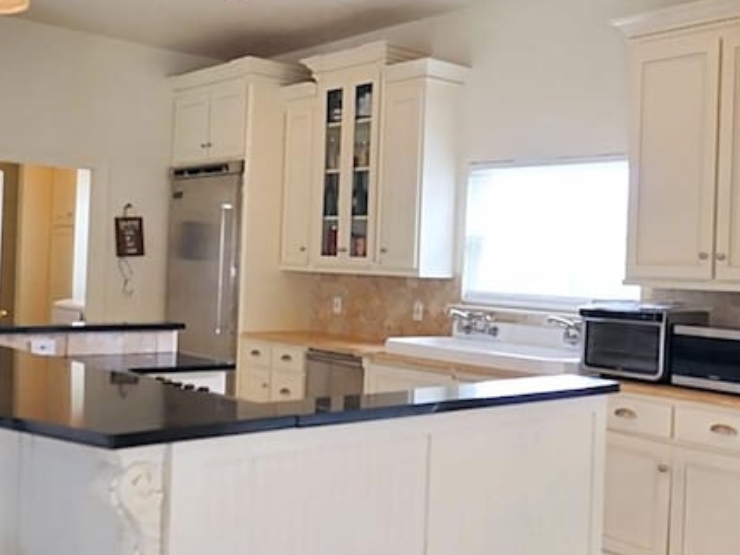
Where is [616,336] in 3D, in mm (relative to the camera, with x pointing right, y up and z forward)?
(1048, -252, 3866)

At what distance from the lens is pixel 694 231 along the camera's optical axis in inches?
148

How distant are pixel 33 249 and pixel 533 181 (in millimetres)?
4475

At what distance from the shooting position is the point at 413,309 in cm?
537

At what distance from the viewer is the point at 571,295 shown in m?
4.66

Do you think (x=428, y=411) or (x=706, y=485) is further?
(x=706, y=485)

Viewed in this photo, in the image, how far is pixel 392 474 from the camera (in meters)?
2.03

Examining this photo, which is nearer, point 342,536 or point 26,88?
point 342,536

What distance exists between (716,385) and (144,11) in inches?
148

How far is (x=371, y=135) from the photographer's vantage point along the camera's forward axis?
203 inches

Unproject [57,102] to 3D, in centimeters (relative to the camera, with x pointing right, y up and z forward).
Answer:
(-206, 115, 573)

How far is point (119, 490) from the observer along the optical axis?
1575 mm

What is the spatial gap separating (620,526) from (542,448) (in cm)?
160

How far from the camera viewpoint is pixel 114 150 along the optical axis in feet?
19.7

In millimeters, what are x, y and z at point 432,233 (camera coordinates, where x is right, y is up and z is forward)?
(346, 247, 5002)

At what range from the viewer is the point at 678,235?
3.81m

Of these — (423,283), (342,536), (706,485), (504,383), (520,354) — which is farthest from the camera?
(423,283)

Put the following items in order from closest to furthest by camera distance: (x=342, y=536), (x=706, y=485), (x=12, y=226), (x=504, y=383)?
(x=342, y=536) → (x=504, y=383) → (x=706, y=485) → (x=12, y=226)

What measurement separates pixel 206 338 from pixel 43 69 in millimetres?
2053

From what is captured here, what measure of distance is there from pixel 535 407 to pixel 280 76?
3.94 meters

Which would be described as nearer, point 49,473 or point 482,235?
point 49,473

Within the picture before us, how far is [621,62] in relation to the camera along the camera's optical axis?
14.4 ft

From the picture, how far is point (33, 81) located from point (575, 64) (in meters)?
3.39
